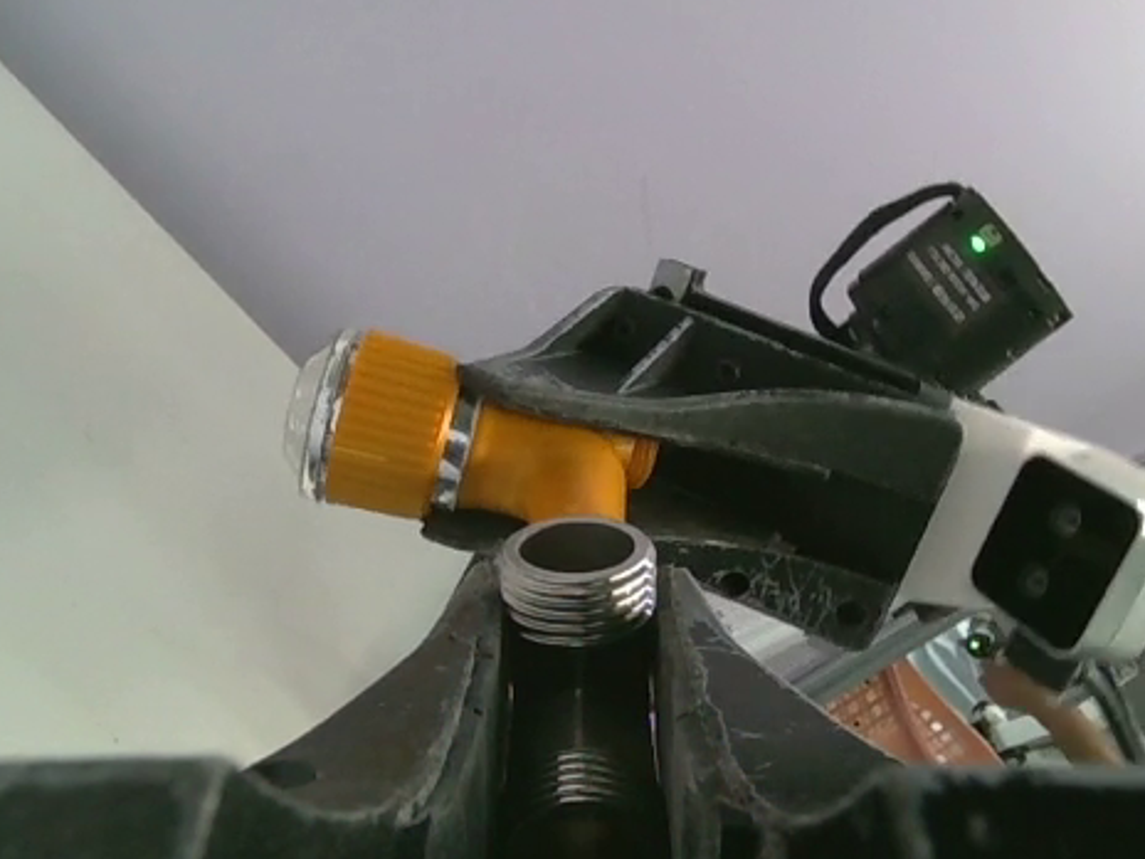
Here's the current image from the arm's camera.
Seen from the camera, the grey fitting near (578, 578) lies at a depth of 12.3 cm.
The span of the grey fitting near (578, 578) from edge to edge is 2.0 cm.
